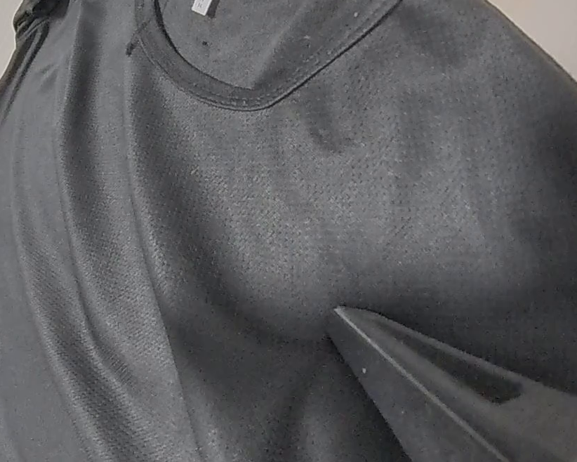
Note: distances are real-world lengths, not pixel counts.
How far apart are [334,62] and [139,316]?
4.38 inches

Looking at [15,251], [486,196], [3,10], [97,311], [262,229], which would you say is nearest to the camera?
[486,196]

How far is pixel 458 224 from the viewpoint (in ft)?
0.285

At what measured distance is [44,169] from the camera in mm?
192

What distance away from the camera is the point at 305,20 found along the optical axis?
4.39 inches

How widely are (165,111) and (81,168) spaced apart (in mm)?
62

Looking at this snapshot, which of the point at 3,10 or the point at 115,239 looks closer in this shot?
the point at 115,239

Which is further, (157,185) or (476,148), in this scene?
(157,185)

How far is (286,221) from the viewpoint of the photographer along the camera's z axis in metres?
0.109

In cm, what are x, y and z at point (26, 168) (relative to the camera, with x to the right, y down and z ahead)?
(-18.3, -3.8, 21.0)

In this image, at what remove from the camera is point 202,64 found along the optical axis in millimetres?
137

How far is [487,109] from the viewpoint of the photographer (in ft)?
0.280

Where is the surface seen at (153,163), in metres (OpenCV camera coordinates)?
(-0.052, -0.025, 0.135)

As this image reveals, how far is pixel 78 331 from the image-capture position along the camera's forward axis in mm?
142

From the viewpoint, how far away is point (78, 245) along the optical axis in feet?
0.493

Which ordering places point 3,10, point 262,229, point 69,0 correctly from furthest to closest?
point 3,10 > point 69,0 > point 262,229

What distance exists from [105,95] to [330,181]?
5.44 inches

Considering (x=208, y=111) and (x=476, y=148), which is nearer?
(x=476, y=148)

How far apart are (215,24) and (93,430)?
17.4 centimetres

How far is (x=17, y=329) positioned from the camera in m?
0.176

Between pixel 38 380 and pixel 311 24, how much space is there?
7.94 inches

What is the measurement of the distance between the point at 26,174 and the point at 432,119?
9.67 inches

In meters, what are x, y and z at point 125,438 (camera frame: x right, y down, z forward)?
(-0.052, 0.079, 0.120)
